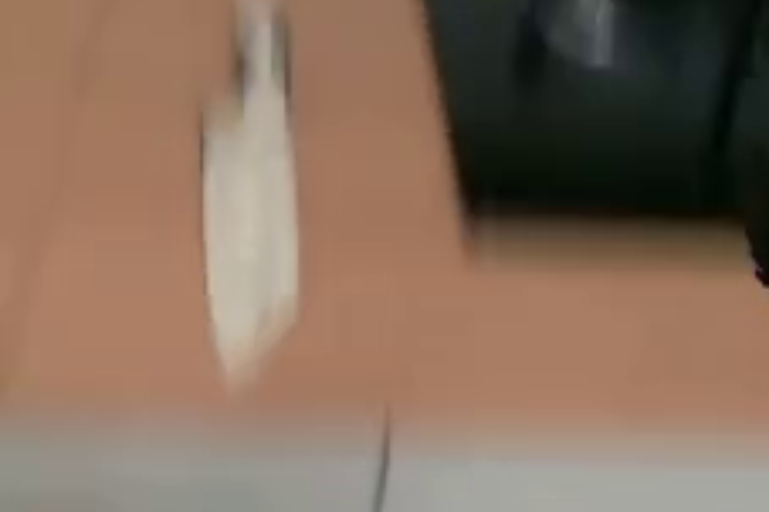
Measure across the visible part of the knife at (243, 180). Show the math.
Real size ≈ 4.4 cm
Endpoints: (201, 182), (296, 179)
Size in pixels = √((296 − 201)² + (182 − 179)²) = 95 px
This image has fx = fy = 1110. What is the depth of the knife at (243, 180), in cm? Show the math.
Depth = focal length × real size / size in pixels = 1110 × 4.4 / 95 = 51.4 cm
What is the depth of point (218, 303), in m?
0.464
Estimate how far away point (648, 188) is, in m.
0.539
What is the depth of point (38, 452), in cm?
43.7
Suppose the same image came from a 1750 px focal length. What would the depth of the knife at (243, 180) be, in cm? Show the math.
Depth = focal length × real size / size in pixels = 1750 × 4.4 / 95 = 81.1 cm
